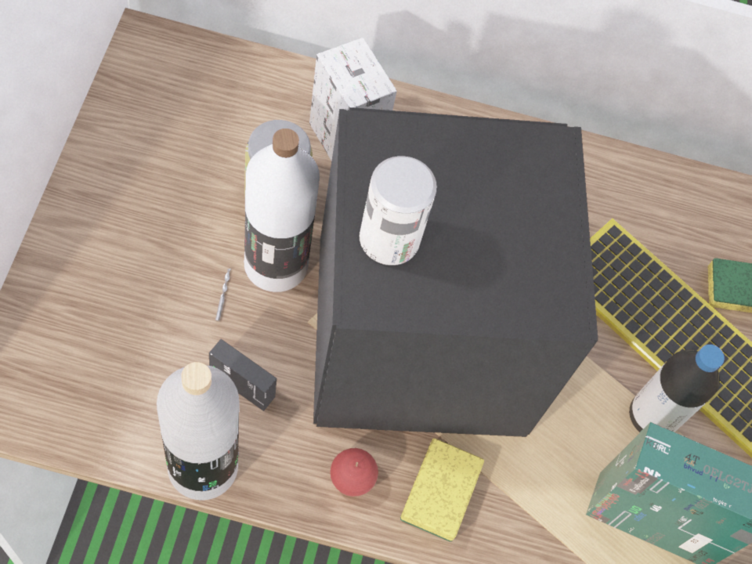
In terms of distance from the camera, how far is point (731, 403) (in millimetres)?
1546

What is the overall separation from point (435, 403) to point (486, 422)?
9.8cm

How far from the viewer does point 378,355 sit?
1261mm

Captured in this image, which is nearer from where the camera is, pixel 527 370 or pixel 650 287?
pixel 527 370

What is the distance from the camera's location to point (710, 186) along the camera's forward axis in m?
1.72

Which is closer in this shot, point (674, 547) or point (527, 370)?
point (527, 370)

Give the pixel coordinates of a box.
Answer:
(244, 374)

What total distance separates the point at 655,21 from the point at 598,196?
26.5cm

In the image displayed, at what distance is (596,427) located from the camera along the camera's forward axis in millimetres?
1524

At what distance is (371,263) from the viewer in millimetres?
1235

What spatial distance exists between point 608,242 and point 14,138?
817 mm

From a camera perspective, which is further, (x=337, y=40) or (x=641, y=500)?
(x=337, y=40)

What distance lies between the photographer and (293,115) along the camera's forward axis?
169.0 cm

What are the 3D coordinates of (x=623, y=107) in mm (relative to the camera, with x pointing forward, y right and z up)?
(1742, 377, 265)

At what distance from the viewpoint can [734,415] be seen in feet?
5.05

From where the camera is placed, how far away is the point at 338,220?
4.113ft

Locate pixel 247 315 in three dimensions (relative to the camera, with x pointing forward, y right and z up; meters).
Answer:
(1.541, -0.172, -0.045)

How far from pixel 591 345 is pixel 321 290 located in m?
0.39
